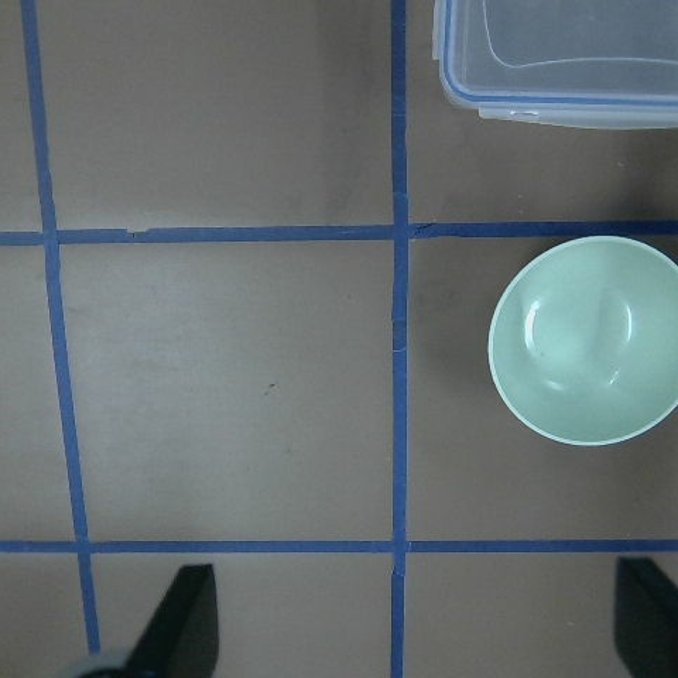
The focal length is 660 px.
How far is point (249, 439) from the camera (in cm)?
48.4
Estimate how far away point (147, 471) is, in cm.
49.0
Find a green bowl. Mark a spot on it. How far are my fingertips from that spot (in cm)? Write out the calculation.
Where the fingertips would meet: pixel (411, 575), depth ~ 16.0 cm
Green bowl: pixel (596, 332), depth ~ 45.7 cm
Forward = object depth - fingertip depth = 45.7 - 16.0 = 29.7 cm
Right of the fingertips ~ 15.1 cm
Down from the fingertips ~ -6.2 cm
Total distance = sqrt(forward**2 + right**2 + down**2) = sqrt(29.7**2 + 15.1**2 + (-6.2)**2) = 33.9 cm
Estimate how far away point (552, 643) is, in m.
0.52
